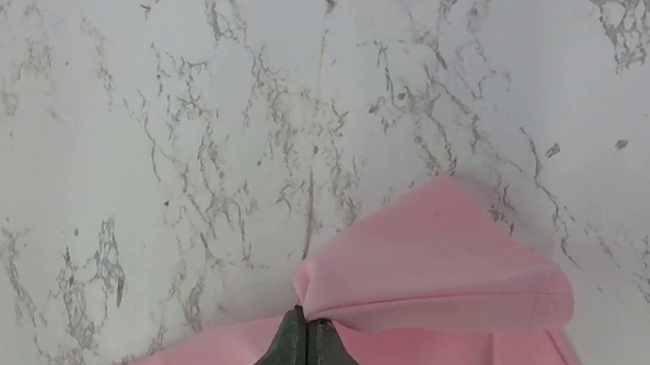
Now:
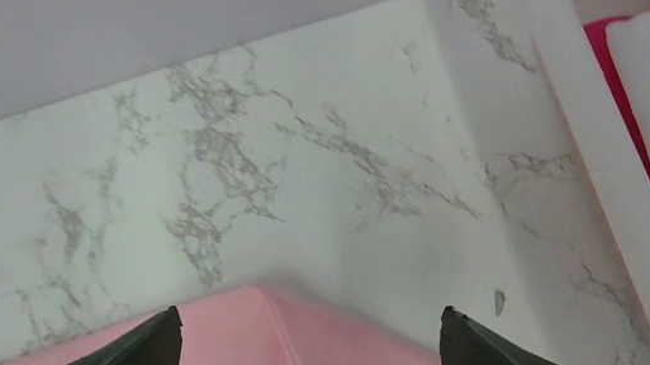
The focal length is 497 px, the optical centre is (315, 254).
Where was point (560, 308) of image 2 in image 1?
out of view
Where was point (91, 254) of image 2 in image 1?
[474, 11]
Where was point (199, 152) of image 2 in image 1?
out of view
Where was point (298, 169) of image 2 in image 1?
out of view
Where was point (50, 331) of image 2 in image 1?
[406, 90]
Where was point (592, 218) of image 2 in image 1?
out of view
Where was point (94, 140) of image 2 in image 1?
out of view
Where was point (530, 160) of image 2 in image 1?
out of view
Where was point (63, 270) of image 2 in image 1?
[435, 26]
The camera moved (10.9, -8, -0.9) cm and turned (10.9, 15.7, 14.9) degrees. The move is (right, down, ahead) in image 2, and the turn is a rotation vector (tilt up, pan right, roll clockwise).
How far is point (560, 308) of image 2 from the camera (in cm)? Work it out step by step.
In image 1: out of view, so can't triangulate
Estimated depth ~ 23.2 cm
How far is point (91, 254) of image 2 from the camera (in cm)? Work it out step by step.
In image 1: (474, 11)
Lens distortion: small
With the camera's turn undone = (474, 11) rotated by (-10.9, -15.7, -14.9) degrees = (279, 112)
Disparity in x = 279 - 91 = 188 px
Pixels from centre = 279 - 315 = -36 px
Depth = (focal length * move right - pixels from centre * move ahead) / disparity = (497 * 10.9 - (-36) * (-0.9)) / 188 = (5417.3 - 32.4) / 188 = 5384.9 / 188 = 28.6 cm
